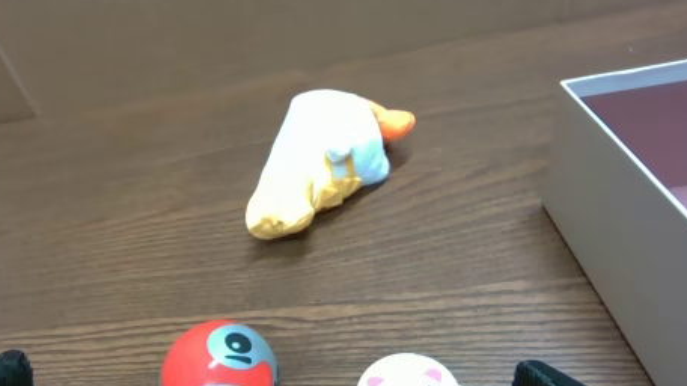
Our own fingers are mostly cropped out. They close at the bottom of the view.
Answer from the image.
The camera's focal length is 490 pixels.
Q: distance from fingertips to the red ball @ x=220, y=373?
[A] 0.25 meters
[B] 0.13 meters
A: B
